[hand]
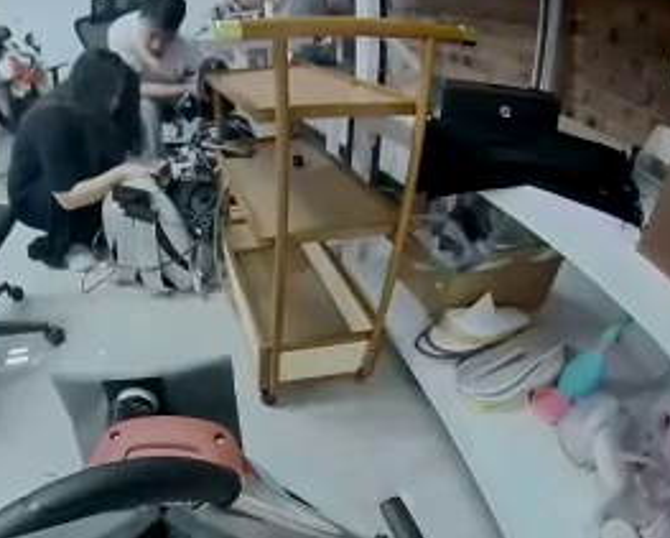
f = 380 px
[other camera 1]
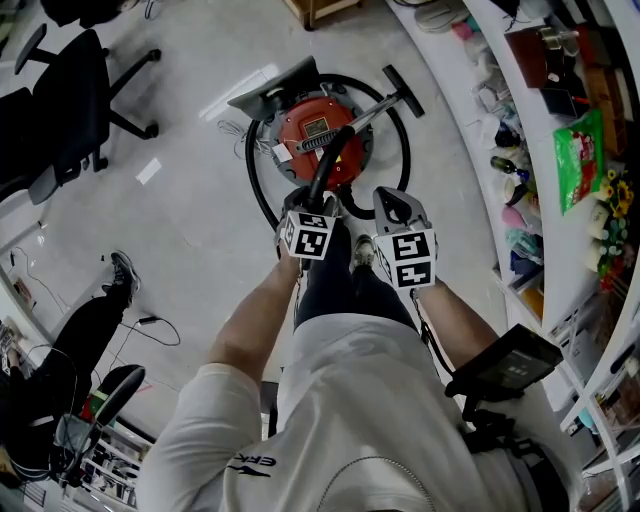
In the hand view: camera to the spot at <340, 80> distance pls 85.9 cm
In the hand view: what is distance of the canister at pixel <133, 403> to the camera 42.9 cm
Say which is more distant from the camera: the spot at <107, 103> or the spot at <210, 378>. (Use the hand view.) The spot at <107, 103>
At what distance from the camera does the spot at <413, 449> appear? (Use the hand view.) 85.5 cm
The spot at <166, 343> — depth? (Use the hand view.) 102.2 cm
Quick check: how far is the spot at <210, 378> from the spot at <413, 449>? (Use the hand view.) 56.6 cm
